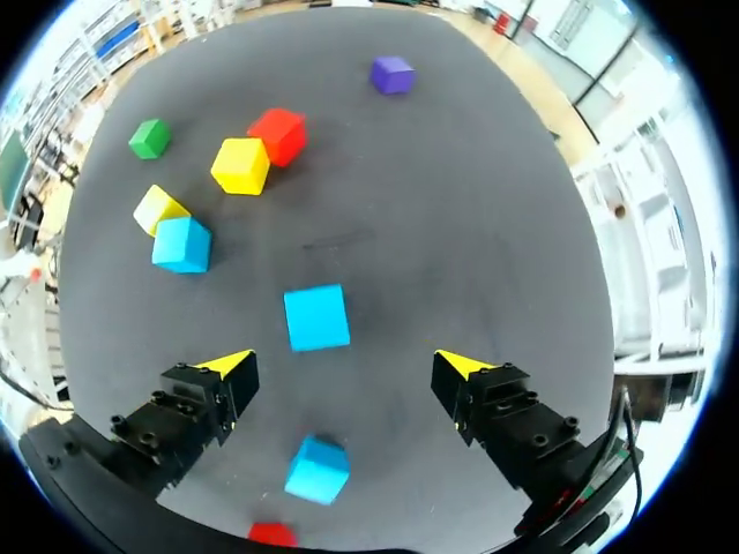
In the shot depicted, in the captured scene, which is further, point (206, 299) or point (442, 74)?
point (442, 74)

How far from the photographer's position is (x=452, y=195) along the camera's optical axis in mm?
173

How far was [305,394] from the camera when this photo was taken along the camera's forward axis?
0.14m

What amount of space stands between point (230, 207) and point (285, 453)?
7.09 inches

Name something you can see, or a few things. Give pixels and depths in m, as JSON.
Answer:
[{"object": "black table", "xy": [462, 207], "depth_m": 0.172}]

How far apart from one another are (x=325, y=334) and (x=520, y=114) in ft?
1.10

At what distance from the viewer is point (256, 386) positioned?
100 millimetres

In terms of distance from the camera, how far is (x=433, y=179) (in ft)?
0.57

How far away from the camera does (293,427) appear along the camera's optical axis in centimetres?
13.2

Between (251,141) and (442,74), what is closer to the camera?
(251,141)

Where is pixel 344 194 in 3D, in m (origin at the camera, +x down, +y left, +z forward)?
(-0.052, 0.006, 0.167)

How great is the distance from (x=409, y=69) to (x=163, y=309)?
0.29m

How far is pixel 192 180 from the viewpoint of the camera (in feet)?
0.53

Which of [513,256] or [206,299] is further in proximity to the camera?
[513,256]

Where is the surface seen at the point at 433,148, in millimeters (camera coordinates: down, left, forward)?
(-102, -68, 182)

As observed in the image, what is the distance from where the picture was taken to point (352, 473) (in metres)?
0.13

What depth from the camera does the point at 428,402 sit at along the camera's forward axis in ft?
0.46

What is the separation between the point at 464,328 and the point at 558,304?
109 mm
